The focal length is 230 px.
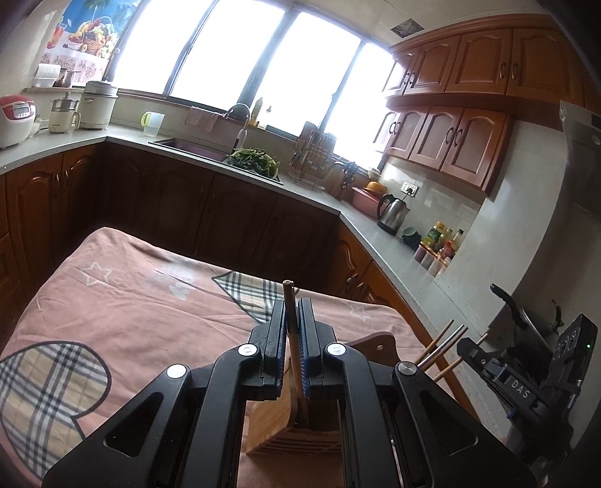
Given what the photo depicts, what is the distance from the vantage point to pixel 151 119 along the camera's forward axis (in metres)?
1.134

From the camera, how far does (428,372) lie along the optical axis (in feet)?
1.300

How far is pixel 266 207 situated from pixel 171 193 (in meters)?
0.520

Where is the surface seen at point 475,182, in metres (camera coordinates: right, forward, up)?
(0.784, 0.714, 0.268)

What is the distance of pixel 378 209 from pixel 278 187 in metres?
0.671

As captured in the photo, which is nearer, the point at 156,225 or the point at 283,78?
the point at 156,225

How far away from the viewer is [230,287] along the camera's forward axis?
0.433 meters

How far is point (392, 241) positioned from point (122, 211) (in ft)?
5.052

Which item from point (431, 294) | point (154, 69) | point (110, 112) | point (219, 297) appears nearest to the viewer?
point (219, 297)

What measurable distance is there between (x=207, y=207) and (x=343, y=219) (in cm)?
72.4

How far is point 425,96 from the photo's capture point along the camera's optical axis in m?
0.974

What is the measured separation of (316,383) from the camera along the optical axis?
0.069 metres

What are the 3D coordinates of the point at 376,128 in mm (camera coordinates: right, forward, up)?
(701, 1597, 949)

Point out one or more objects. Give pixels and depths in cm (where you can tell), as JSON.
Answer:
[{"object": "slotted wooden holder", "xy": [268, 423], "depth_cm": 16.0}, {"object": "brown chopstick", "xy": [289, 311], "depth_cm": 11.2}, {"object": "pink cloth", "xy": [150, 292], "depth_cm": 32.4}, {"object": "kettle", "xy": [393, 214], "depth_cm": 134.3}, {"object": "dish rack", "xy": [313, 157], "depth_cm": 147.5}, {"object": "rice cooker", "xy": [17, 118]}]

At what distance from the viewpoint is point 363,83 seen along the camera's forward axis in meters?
1.575

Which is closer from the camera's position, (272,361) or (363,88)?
(272,361)

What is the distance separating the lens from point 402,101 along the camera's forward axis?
48.98 inches

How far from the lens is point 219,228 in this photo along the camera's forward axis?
48.62 inches
